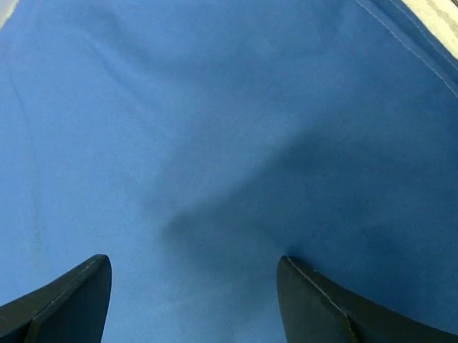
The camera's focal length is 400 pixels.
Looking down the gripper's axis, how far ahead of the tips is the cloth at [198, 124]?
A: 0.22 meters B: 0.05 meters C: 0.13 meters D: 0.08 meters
B
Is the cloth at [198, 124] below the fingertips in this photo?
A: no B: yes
A
